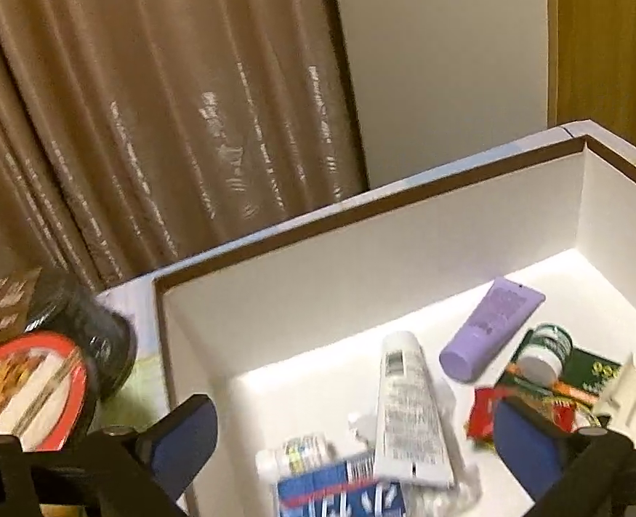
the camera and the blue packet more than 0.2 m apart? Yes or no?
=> yes
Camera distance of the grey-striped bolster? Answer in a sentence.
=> There isn't a grey-striped bolster in this view.
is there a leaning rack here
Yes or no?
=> no
